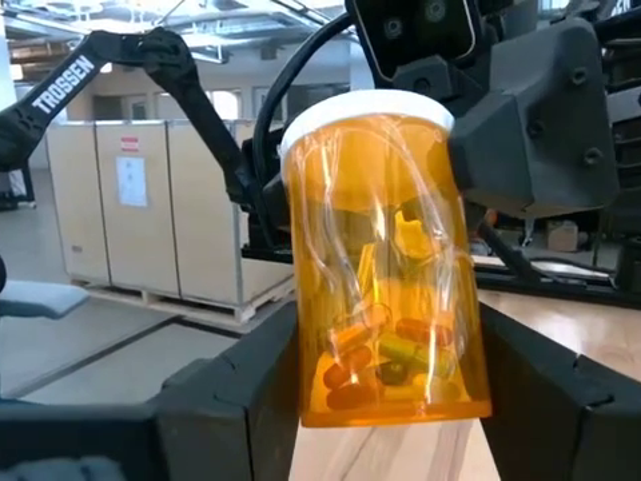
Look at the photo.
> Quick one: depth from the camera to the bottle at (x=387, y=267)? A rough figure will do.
Close to 9 centimeters.
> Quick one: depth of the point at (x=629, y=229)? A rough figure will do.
Close to 55 centimeters.
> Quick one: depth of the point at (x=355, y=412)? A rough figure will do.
Close to 8 centimeters.
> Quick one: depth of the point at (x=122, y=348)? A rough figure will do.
Close to 216 centimeters.
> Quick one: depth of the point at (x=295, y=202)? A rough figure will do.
Close to 10 centimeters.
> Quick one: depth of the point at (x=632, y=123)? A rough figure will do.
Close to 14 centimeters.
